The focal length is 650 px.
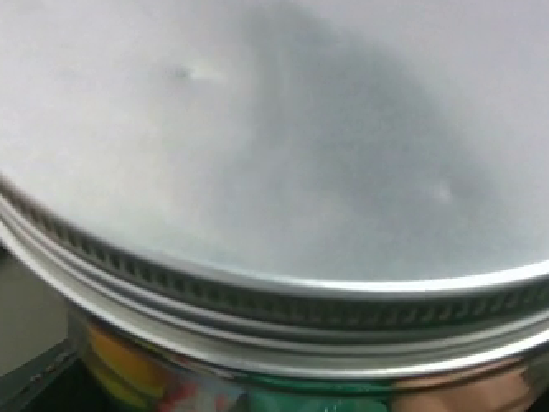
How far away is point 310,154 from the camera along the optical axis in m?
0.06

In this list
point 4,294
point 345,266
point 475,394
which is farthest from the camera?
point 4,294

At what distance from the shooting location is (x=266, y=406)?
0.07 metres

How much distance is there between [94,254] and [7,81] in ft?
0.06

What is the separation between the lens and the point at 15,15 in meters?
0.07

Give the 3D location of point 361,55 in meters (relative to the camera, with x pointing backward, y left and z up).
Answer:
(-0.064, -0.009, 0.015)

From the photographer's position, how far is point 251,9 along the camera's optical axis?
2.65 inches

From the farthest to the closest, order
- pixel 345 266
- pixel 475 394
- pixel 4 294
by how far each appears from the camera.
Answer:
pixel 4 294, pixel 475 394, pixel 345 266

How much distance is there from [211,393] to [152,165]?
30mm

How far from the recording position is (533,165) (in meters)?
0.06

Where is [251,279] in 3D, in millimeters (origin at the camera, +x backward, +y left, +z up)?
(-51, 2, -6)

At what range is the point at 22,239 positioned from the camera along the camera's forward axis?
0.209ft

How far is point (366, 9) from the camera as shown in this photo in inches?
2.66

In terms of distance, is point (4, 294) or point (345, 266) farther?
point (4, 294)

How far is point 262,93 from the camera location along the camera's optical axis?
0.06m

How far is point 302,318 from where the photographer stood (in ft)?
0.18

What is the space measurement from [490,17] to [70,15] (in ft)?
0.14

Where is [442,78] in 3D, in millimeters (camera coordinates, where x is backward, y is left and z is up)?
(-63, -16, 12)

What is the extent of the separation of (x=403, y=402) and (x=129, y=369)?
0.03 meters

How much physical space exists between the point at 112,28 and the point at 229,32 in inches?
0.45
